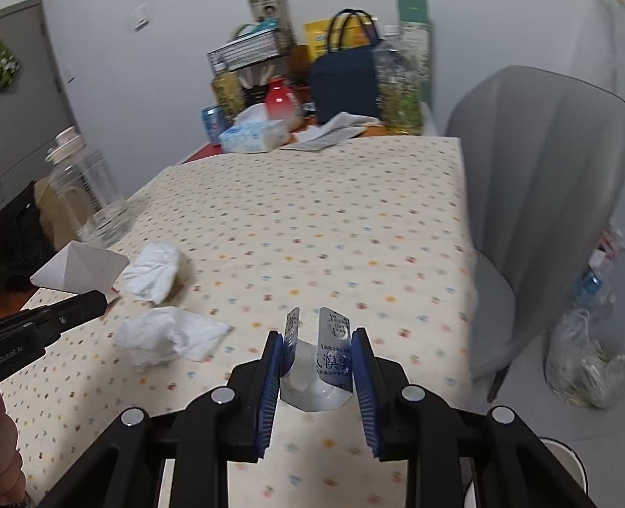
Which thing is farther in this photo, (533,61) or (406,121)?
(533,61)

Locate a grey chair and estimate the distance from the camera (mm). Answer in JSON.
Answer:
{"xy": [547, 196], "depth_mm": 442}

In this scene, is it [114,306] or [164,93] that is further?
[164,93]

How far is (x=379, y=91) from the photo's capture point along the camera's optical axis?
0.587m

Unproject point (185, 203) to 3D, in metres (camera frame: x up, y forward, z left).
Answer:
(0.093, 0.515, 0.231)

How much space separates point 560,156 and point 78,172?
33.30 inches

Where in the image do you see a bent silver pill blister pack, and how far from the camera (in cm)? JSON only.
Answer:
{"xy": [326, 365], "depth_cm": 11.1}

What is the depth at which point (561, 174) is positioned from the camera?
396 mm

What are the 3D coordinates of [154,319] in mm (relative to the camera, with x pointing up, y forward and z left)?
(-66, 277, 162)

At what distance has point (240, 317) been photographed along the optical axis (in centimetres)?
27.4

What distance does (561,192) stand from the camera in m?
0.399

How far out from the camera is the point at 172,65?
99.7cm

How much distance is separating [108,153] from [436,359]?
1.868 meters

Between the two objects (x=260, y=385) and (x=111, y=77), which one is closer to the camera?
(x=260, y=385)

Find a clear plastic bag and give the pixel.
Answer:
[587, 360]

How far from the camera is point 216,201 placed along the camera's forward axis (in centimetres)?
48.4

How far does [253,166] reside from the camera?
1.882 feet

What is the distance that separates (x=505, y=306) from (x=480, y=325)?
0.082m

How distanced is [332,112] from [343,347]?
65.1cm

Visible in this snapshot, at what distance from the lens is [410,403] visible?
71 millimetres
